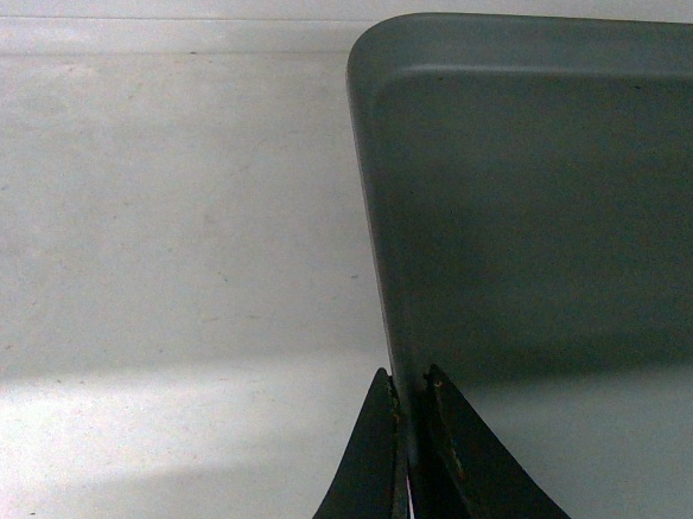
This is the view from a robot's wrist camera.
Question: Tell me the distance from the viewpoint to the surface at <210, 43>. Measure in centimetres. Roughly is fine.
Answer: 30 centimetres from the camera.

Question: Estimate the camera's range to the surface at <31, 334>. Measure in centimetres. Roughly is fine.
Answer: It's 19 centimetres away.

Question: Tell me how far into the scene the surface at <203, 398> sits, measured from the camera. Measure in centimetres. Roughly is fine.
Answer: It's about 18 centimetres away.

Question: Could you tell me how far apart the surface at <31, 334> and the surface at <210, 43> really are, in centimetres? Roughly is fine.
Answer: Around 20 centimetres, point to point.

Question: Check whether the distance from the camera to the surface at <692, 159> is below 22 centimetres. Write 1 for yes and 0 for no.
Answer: 1

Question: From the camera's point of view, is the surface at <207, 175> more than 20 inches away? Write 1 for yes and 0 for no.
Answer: 0

